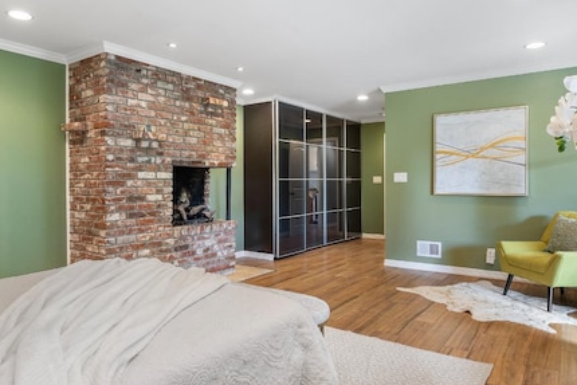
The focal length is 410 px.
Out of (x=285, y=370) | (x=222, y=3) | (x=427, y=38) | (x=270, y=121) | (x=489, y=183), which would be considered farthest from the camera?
(x=270, y=121)

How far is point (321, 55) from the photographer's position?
391 centimetres

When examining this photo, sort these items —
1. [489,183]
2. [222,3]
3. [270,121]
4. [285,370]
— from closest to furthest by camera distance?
[285,370] < [222,3] < [489,183] < [270,121]

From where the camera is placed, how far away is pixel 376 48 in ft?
12.3

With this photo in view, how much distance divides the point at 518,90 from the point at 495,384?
3.33m

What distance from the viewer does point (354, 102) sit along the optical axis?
617 centimetres

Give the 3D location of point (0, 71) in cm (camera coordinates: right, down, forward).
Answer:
(-251, -105, 339)

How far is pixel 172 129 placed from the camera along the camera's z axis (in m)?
4.10

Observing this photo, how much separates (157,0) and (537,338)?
11.5 feet

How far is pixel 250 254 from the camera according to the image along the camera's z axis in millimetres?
5950

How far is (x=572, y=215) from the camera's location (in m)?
4.01

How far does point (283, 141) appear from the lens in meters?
5.89

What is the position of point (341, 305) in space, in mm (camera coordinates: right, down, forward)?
(469, 1013, 3685)

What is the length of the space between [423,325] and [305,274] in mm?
1857

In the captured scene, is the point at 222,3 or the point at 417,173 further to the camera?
the point at 417,173

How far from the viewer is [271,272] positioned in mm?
4889

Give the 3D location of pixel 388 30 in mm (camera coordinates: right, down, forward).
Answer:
(796, -1306, 3292)

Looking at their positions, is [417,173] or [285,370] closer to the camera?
[285,370]

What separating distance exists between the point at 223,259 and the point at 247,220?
1312 millimetres

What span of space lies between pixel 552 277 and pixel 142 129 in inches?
148

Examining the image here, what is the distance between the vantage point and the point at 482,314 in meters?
3.42

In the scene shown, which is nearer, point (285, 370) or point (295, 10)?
point (285, 370)

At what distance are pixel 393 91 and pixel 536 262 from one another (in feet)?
8.55
